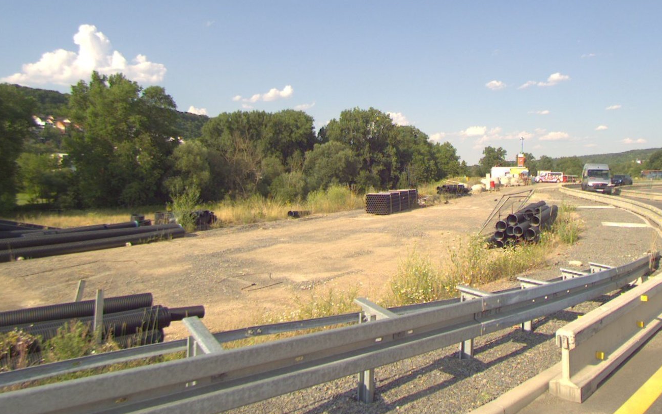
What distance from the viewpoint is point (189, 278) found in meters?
12.2

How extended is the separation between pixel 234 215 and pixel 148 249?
7.62 metres

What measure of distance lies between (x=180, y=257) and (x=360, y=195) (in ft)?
61.2

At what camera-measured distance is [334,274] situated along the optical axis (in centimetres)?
1227

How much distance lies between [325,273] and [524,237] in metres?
5.15

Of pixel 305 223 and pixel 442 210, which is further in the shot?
pixel 442 210

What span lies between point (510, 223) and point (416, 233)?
12.8ft

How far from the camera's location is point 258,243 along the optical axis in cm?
1728

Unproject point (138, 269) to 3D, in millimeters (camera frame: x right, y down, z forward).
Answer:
(-4931, 1554, 13327)

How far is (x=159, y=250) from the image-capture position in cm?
1637

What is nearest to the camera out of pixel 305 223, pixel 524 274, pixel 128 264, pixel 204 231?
pixel 524 274

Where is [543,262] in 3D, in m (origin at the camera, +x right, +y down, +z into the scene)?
(4.43, 1.11, 10.38)

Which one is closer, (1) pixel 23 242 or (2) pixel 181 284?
(2) pixel 181 284

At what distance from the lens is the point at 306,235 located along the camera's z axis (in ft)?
62.3

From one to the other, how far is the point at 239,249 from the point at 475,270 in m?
8.55

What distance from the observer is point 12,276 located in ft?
43.2

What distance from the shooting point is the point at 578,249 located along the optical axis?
12137 millimetres

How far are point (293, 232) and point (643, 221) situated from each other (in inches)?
511

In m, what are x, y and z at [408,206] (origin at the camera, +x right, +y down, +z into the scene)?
(4.54, -0.03, 29.47)

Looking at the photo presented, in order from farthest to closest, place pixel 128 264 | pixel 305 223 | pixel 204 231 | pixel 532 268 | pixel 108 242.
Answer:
1. pixel 305 223
2. pixel 204 231
3. pixel 108 242
4. pixel 128 264
5. pixel 532 268

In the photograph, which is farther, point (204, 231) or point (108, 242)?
point (204, 231)

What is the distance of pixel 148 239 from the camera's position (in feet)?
60.4

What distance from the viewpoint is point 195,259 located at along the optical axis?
47.6 feet
